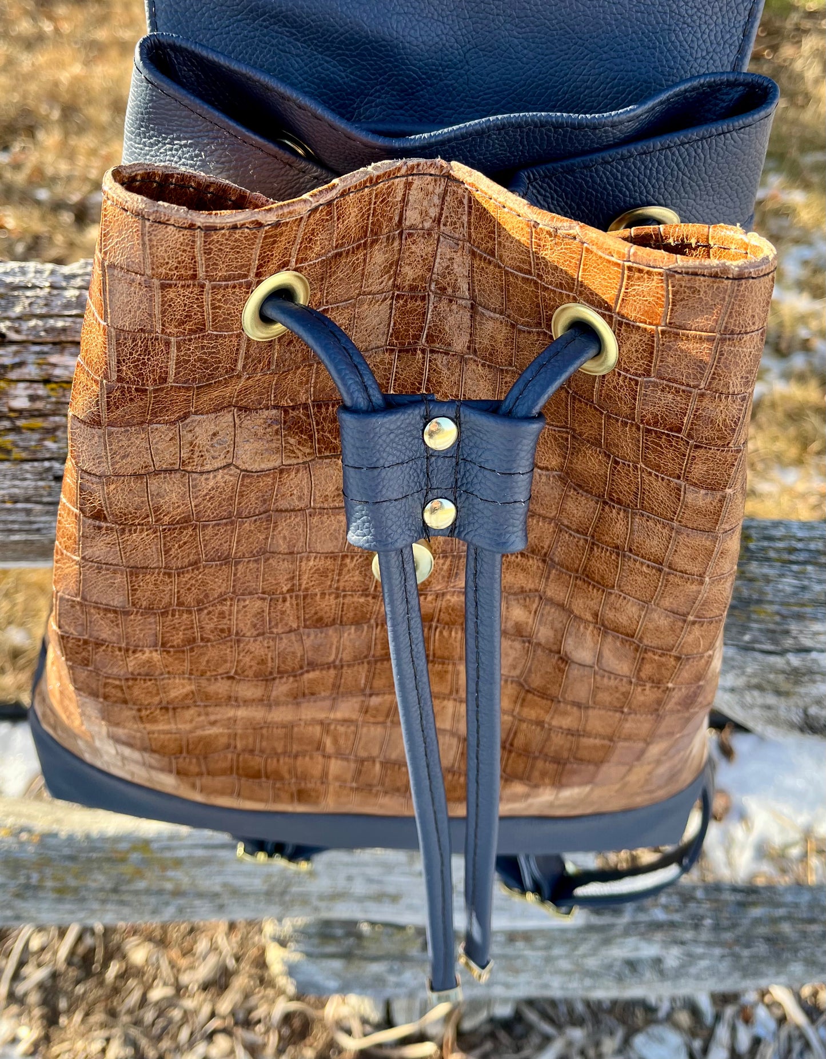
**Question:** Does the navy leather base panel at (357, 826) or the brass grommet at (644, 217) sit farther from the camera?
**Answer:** The navy leather base panel is farther.

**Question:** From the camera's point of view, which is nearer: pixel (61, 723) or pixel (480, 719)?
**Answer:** Pixel (480, 719) is closer to the camera.

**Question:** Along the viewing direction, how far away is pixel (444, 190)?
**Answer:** Close to 0.364 m.

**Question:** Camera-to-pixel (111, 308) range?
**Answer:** I'd estimate 0.365 m.

